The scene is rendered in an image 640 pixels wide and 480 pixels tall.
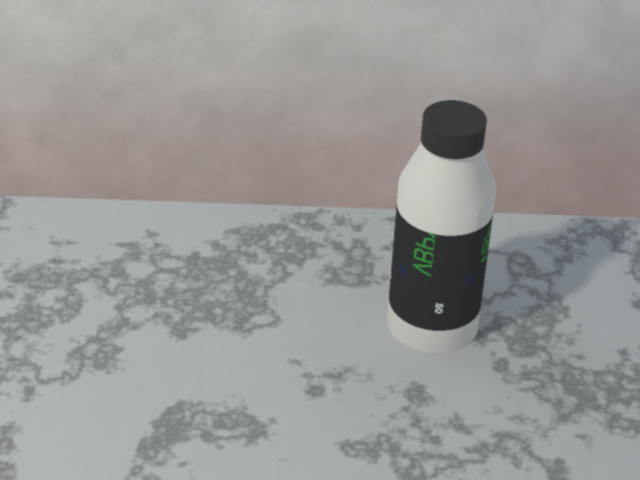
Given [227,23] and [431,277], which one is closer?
[431,277]

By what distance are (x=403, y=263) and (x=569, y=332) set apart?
0.337 feet

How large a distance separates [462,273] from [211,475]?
0.511 feet

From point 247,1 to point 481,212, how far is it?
0.225m

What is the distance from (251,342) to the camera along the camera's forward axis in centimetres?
81.3

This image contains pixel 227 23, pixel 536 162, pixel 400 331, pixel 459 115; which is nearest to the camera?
pixel 459 115

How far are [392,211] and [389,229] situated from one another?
17 mm

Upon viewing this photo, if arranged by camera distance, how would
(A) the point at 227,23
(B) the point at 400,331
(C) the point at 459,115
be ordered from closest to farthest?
(C) the point at 459,115
(B) the point at 400,331
(A) the point at 227,23

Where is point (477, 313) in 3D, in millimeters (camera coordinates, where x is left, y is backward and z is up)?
(-79, -812, -37)

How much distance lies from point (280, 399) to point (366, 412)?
0.139 ft

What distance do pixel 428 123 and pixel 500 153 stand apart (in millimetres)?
237

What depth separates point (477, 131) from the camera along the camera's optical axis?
74.3cm

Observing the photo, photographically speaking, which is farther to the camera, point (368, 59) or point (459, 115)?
point (368, 59)

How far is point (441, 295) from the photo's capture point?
0.788 meters

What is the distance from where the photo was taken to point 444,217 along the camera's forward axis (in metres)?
0.758

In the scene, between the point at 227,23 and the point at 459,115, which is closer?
the point at 459,115

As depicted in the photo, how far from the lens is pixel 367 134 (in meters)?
0.968

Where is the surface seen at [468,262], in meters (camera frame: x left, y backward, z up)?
(-0.072, -0.779, -0.011)

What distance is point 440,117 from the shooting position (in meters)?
0.751

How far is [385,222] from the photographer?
89.5 cm

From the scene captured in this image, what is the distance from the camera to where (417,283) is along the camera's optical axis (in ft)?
2.584

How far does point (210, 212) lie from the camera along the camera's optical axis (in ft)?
2.938

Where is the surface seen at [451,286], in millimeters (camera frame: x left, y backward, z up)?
(-64, -785, -23)
